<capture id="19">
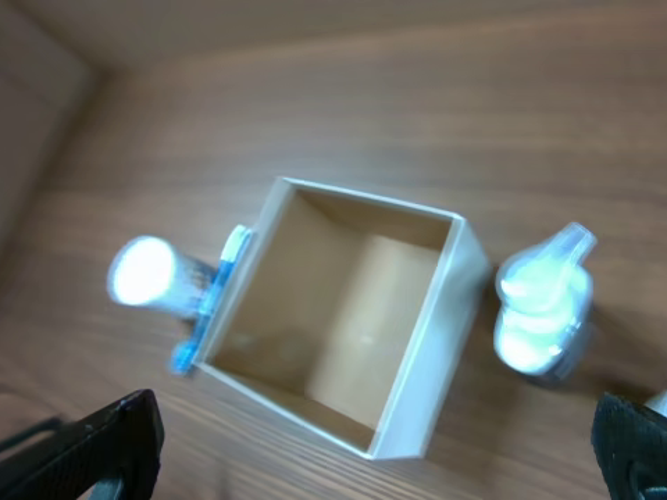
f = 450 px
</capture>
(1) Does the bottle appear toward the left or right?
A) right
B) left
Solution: A
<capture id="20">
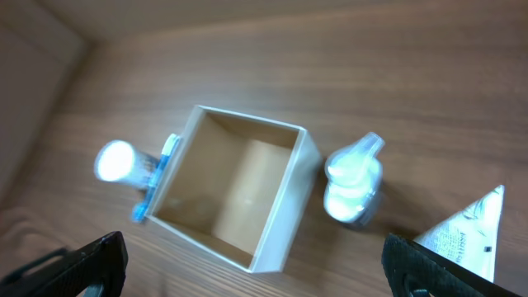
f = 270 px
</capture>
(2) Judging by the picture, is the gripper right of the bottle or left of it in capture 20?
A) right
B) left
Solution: B
